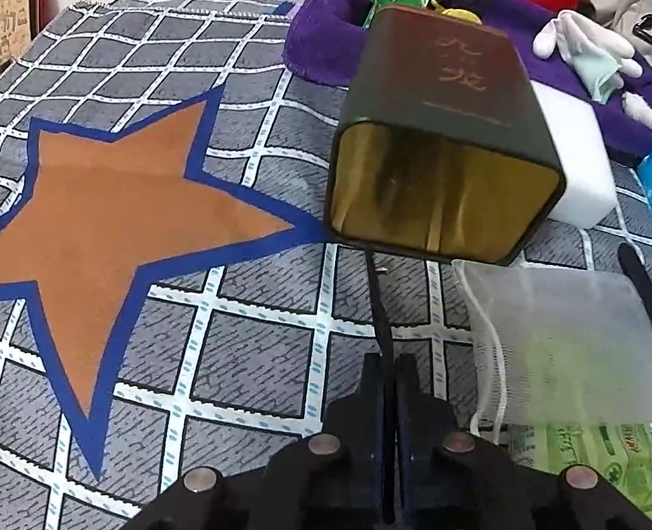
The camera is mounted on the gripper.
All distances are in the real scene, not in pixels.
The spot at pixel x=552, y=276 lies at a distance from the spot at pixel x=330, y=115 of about 141 millimetres.
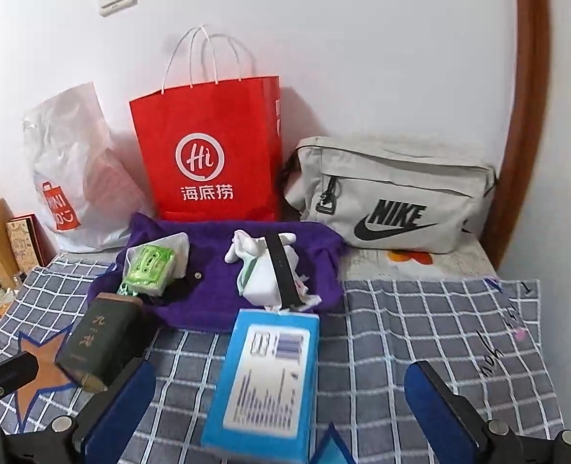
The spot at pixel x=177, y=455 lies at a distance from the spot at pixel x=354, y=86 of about 611 millimetres.
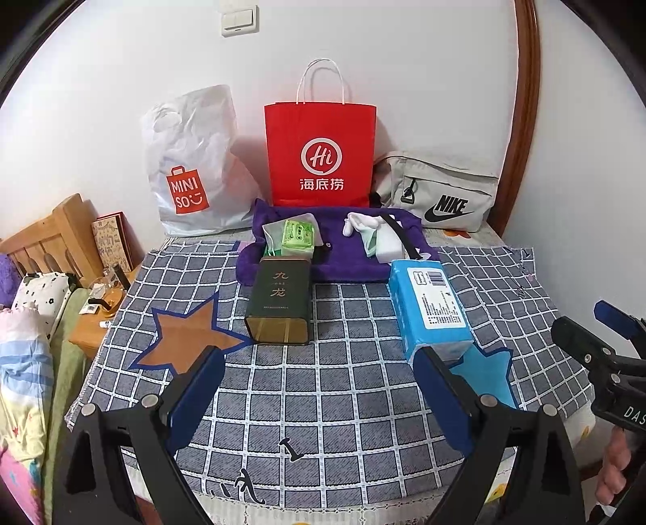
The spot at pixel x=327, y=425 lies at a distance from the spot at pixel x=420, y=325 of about 166 millimetres.
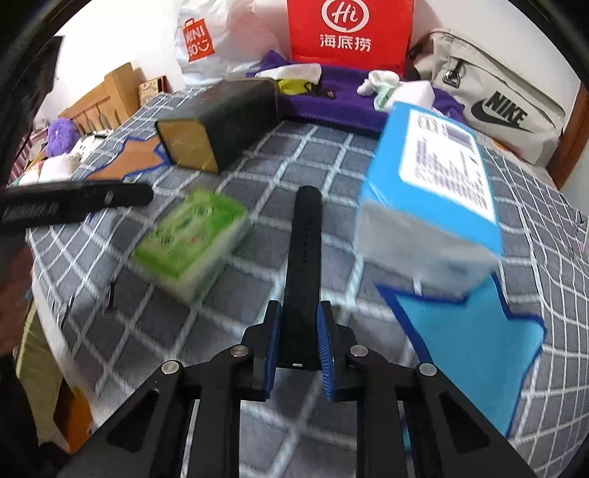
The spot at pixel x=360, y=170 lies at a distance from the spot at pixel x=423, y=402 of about 190 millimetres.
